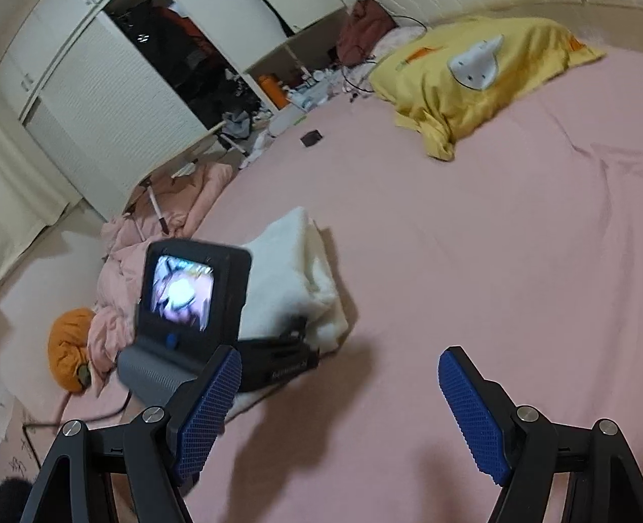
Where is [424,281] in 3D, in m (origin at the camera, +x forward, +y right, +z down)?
(0.291, 0.100, 0.019)

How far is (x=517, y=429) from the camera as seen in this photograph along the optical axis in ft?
0.203

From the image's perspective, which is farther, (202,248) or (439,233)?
(439,233)

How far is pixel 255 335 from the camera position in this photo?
0.301 metres

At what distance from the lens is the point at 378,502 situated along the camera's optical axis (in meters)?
0.167

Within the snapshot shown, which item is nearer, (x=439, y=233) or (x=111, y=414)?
(x=439, y=233)

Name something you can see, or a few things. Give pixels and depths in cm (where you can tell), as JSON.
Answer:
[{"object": "garment", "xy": [288, 263], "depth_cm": 34.6}, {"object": "crumpled pink quilt", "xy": [122, 277], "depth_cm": 83.6}, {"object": "yellow pillow", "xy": [481, 65], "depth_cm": 36.7}, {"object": "orange cushion", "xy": [69, 344]}]

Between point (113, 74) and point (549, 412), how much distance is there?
6.797 feet

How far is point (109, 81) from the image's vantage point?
1.242m

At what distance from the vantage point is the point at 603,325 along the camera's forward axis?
0.477 feet

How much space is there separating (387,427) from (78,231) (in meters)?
2.047

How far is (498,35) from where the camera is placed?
0.359 m

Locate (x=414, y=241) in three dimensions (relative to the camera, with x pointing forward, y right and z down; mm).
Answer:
(341, 105, -23)

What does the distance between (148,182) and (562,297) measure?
50.46 inches

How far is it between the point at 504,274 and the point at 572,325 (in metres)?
0.080

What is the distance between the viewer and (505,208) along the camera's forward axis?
279mm

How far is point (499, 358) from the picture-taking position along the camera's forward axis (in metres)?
0.190

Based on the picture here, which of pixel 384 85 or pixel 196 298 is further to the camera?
pixel 384 85
